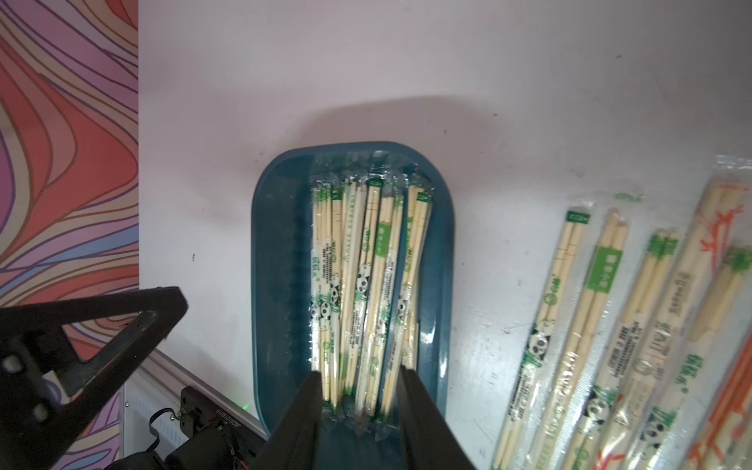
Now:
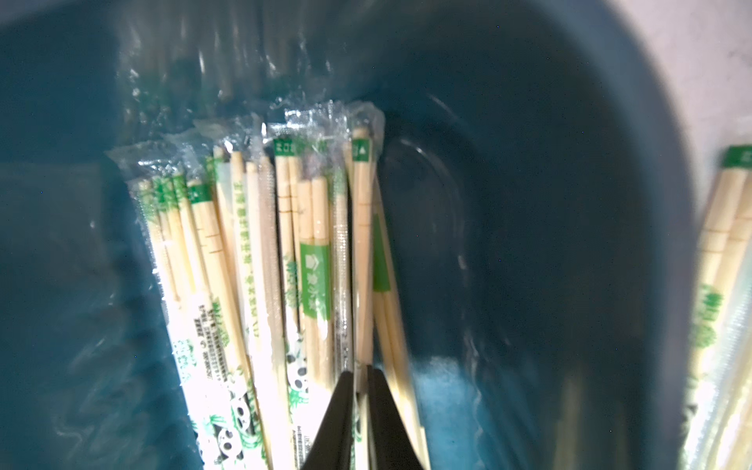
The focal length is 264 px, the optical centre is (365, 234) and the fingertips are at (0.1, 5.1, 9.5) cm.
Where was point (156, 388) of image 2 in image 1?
[298, 278]
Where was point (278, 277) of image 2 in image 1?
[360, 236]
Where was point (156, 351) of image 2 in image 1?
[303, 261]
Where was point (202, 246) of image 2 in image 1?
[333, 217]
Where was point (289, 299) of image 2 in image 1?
[364, 247]
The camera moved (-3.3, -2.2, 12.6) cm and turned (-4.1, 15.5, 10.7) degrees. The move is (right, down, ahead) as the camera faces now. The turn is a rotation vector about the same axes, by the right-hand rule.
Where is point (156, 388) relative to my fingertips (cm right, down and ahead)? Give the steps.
Same point in image 1: (298, 278)
Lens distortion: small
With the camera's turn undone = (298, 278) rotated by (4.1, -15.5, -10.7) degrees = (225, 282)
Disparity in y = 282 - 388 = -106 px
Pixels from centre = 282 - 234 = 48 px
Depth = (focal length * move down - pixels from centre * move ahead) / disparity = (264 * (-2.2) - 48 * 12.6) / (-106) = (-580.8 - 604.8) / (-106) = -1185.6 / (-106) = 11.2 cm
Right of the camera: about -8.9 cm
Down from the camera: about 6.1 cm
Offset = (right, down, depth) - fingertips = (-8.9, 6.1, 11.2) - (0.1, 5.1, 9.5) = (-9.0, 1.0, 1.7) cm
Between the fingers? no
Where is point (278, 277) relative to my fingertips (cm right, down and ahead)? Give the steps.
Same point in image 1: (360, 236)
Lens distortion: small
With the camera's turn undone = (360, 236) rotated by (4.1, -15.5, -10.7) degrees = (285, 225)
Disparity in y = 225 - 277 = -52 px
Pixels from centre = 225 - 234 = -9 px
Depth = (focal length * move down - pixels from centre * move ahead) / disparity = (264 * (-2.2) - (-9) * 12.6) / (-52) = (-580.8 - (-113.4)) / (-52) = -467.4 / (-52) = 9.0 cm
Right of the camera = (x - centre x) * depth / focal length = (278 - 365) * 9.0 / 264 = -3.0 cm
Down from the camera = (y - centre y) * depth / focal length = (277 - 234) * 9.0 / 264 = 1.5 cm
Offset = (right, down, depth) - fingertips = (-3.0, 1.5, 9.0) - (0.1, 5.1, 9.5) = (-3.1, -3.6, -0.5) cm
Between the fingers? no
